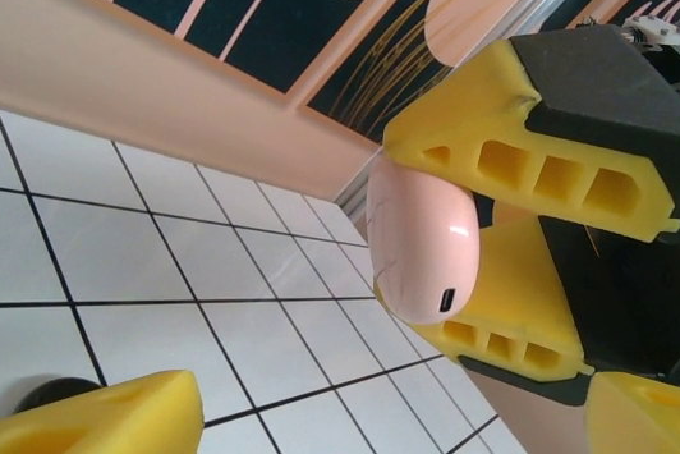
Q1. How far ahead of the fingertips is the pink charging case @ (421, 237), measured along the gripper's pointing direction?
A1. Close to 0.031 m.

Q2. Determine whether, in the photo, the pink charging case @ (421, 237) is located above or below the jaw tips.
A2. In the photo, the pink charging case @ (421, 237) is above the jaw tips.

